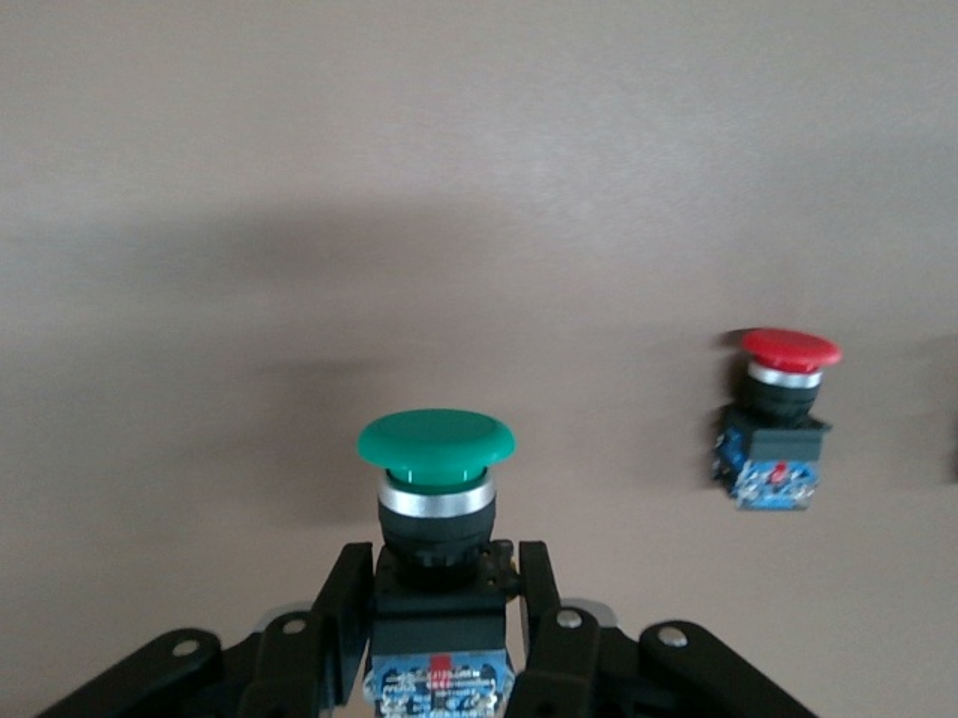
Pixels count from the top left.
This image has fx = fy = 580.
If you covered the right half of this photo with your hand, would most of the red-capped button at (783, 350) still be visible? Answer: no
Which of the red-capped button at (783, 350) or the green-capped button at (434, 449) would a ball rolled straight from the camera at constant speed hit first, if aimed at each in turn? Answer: the green-capped button
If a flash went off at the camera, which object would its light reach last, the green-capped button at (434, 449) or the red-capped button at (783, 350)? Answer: the red-capped button
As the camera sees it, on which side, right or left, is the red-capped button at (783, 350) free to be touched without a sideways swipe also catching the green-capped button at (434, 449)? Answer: right
